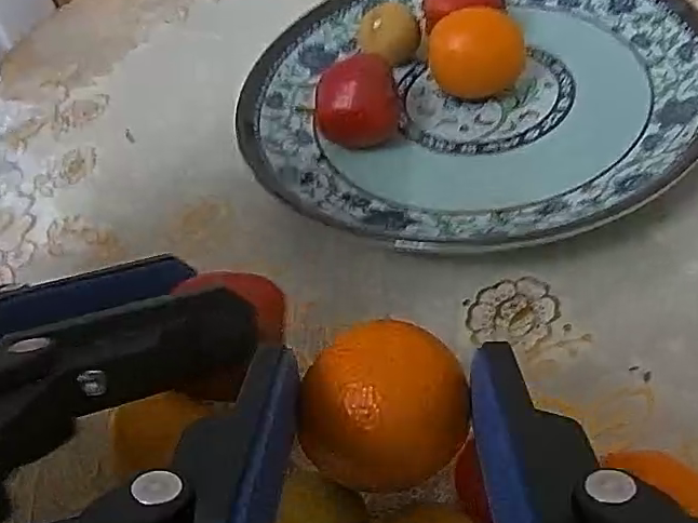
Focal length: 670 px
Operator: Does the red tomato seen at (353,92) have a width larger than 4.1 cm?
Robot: No
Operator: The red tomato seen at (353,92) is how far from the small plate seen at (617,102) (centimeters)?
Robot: 9
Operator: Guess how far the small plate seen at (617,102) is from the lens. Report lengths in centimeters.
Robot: 22
